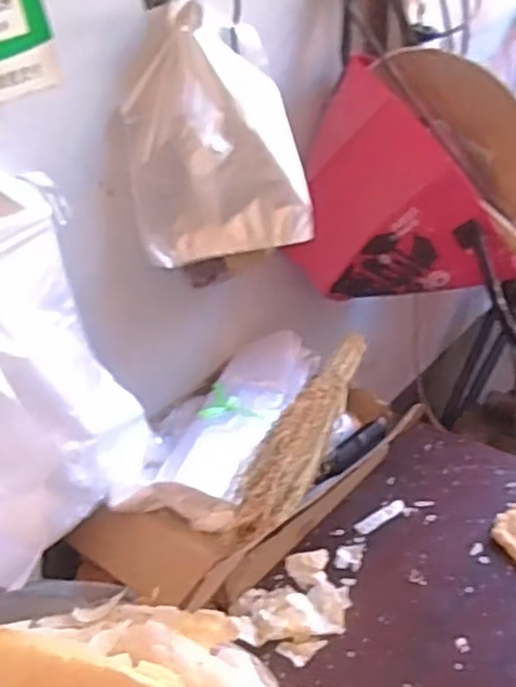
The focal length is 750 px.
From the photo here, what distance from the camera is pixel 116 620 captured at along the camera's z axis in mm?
759

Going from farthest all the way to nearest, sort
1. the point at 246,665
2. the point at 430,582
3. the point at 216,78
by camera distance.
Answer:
the point at 216,78 > the point at 430,582 > the point at 246,665

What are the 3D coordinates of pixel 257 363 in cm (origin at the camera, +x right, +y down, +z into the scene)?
(0.0, 3.0, 101.8)

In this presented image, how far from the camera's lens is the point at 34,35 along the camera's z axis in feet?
2.52

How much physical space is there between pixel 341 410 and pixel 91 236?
364 mm

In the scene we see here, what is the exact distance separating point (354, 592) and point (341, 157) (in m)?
0.59

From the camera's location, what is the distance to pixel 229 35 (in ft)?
3.06

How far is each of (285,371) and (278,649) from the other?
0.39 metres

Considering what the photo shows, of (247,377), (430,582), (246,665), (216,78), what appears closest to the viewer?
(246,665)

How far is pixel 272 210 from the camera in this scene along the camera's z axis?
937mm

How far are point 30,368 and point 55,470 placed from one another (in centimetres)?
10.4

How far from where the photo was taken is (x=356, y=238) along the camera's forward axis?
3.517ft

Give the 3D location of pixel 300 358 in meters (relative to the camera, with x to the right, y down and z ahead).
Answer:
(0.060, 0.024, 1.050)

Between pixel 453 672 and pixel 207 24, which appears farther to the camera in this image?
pixel 207 24

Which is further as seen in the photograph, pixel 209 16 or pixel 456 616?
pixel 209 16

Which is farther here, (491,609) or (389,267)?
(389,267)

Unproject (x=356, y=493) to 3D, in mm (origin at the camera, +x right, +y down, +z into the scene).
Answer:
(127, 193, 939)

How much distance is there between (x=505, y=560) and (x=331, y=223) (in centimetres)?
51.5

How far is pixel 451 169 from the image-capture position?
1020mm

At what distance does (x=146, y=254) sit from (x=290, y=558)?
1.282ft

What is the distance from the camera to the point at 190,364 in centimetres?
104.1

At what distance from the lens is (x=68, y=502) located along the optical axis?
0.79 metres

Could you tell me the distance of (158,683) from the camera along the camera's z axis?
1.913 ft
